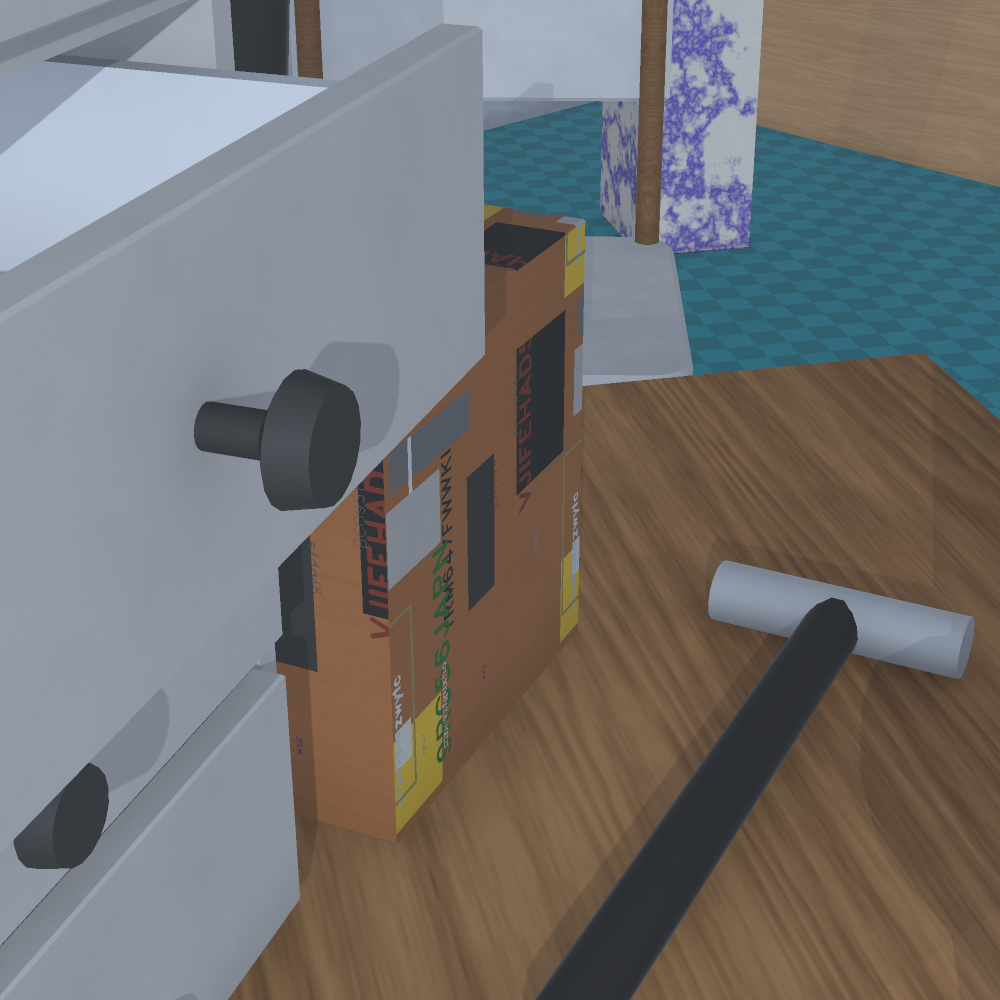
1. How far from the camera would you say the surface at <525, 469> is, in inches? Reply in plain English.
In this image, the depth of the surface at <525, 469> is roughly 28.3 inches.
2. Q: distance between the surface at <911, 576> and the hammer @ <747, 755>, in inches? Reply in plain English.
distance from the surface at <911, 576> to the hammer @ <747, 755> is roughly 8.1 inches
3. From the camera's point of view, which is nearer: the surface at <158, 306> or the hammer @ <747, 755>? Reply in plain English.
Between the hammer @ <747, 755> and the surface at <158, 306>, the nearer to the camera turns out to be the surface at <158, 306>.
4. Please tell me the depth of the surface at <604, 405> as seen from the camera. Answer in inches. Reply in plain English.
The depth at the surface at <604, 405> is 40.5 inches.
